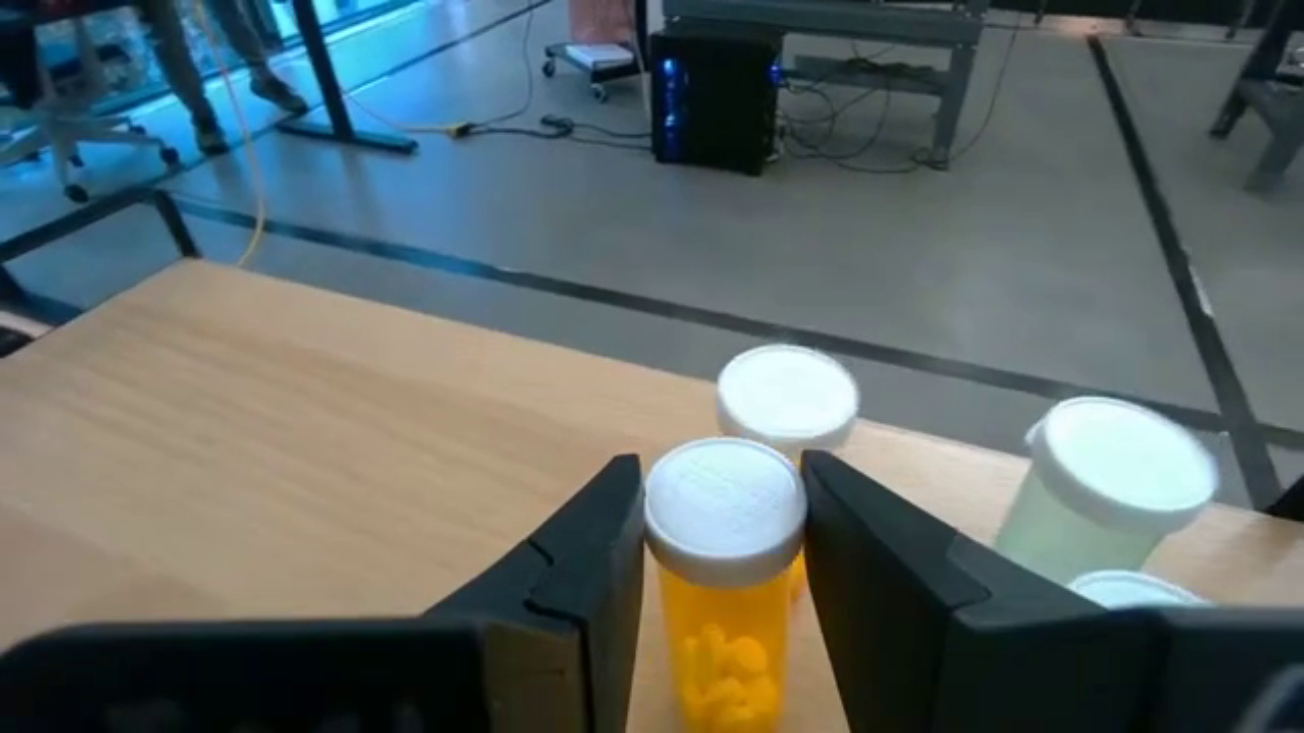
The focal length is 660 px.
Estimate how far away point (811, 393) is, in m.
0.12
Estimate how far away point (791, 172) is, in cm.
257.5
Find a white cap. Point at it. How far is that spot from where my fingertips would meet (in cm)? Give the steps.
Where the fingertips would meet: at (729, 479), depth ~ 10.9 cm
White cap: at (726, 497), depth ~ 9.9 cm
Ahead = object depth - fingertip depth = 9.9 - 10.9 = -1.0 cm
Right of the fingertips ~ -0.1 cm
Down from the fingertips ~ 0.1 cm
Straight-line distance = sqrt(ahead**2 + right**2 + down**2) = sqrt((-1.0)**2 + (-0.1)**2 + 0.1**2) = 1.0 cm
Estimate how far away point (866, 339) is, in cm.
180.0
